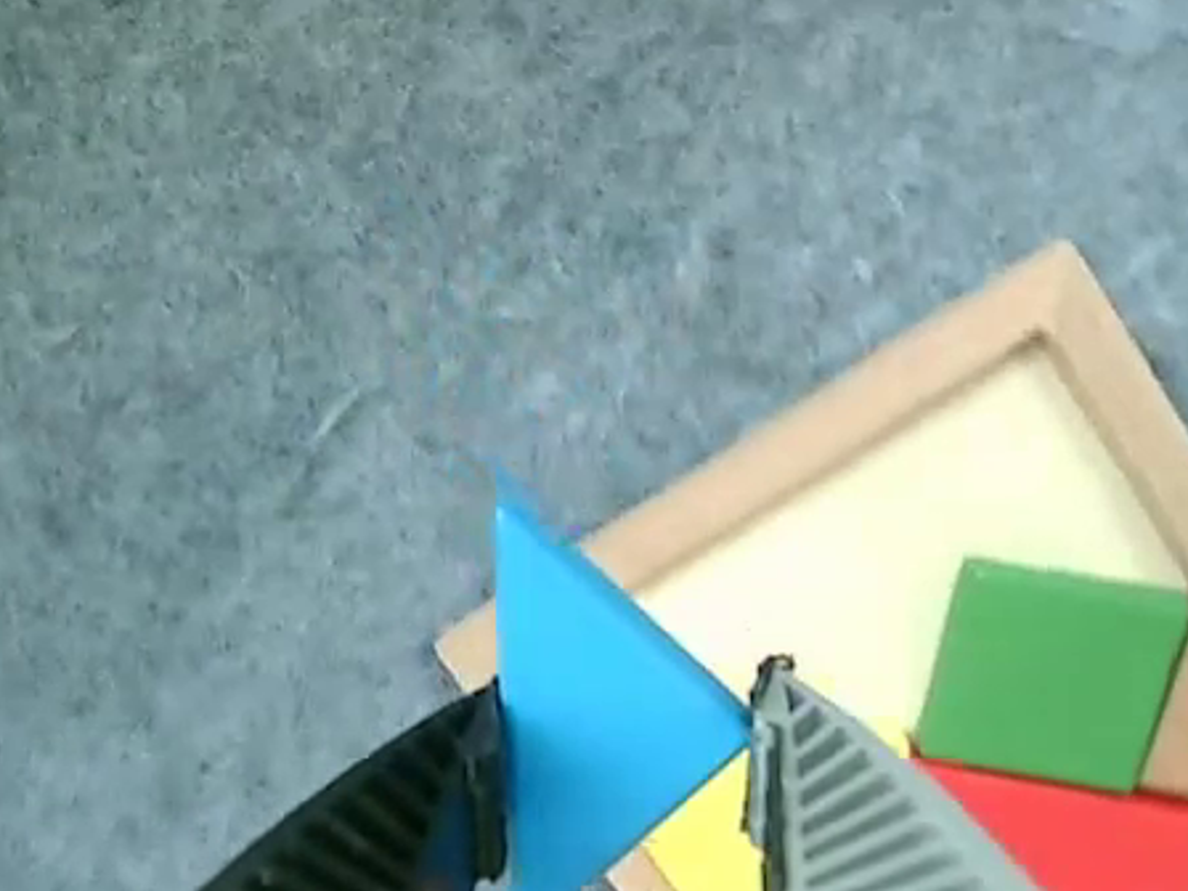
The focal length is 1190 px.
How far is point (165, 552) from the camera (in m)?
0.216
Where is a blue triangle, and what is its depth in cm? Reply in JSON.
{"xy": [595, 706], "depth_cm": 12.5}
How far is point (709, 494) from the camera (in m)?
0.197
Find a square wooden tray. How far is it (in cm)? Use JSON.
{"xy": [794, 428], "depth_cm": 19.4}
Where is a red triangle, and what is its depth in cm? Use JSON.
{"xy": [1109, 852], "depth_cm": 20.2}
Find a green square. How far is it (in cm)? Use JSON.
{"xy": [1051, 674], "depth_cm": 19.5}
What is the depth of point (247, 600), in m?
0.217
